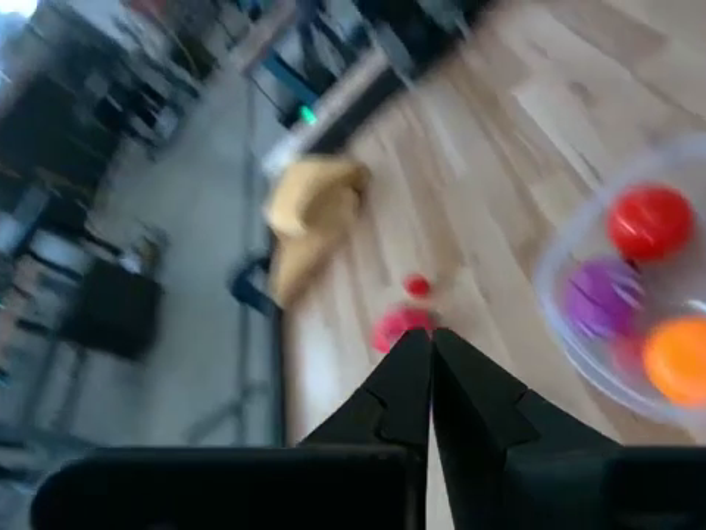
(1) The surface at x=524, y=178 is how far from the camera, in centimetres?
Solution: 45.3 centimetres
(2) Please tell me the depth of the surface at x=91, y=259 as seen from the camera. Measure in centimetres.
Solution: 360.4 centimetres
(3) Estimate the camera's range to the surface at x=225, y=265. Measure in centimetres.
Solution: 322.8 centimetres
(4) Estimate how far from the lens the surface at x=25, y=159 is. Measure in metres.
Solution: 4.266 metres
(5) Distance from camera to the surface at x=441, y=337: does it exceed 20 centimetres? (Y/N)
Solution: N
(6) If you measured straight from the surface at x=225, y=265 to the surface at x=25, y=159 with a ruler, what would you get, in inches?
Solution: 93.3 inches
